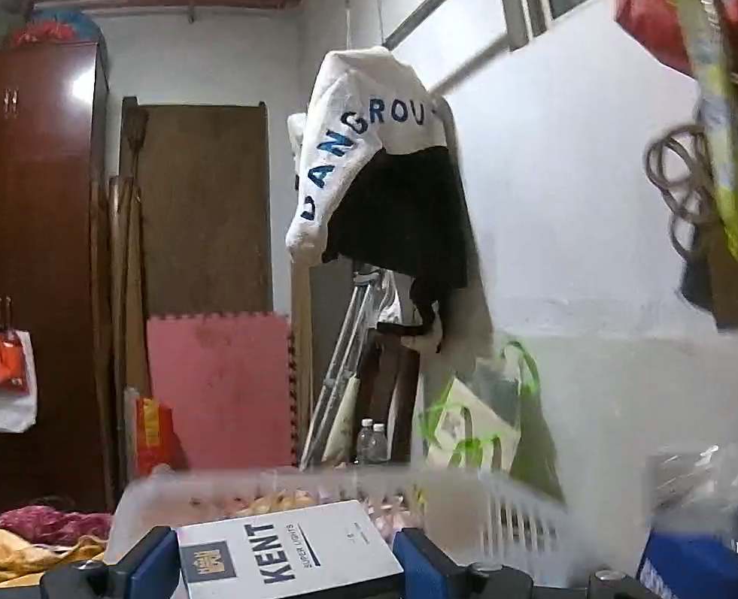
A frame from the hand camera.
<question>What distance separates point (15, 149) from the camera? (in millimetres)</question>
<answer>about 2070mm</answer>
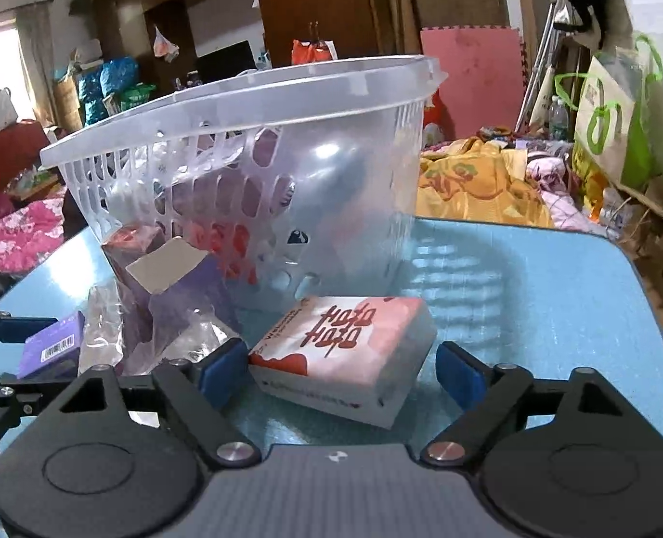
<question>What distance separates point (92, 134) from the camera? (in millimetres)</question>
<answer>about 161mm</answer>
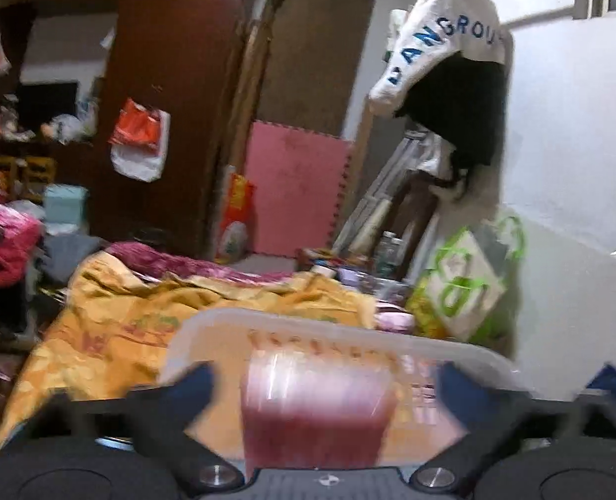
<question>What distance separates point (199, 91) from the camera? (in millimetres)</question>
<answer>about 2022mm</answer>
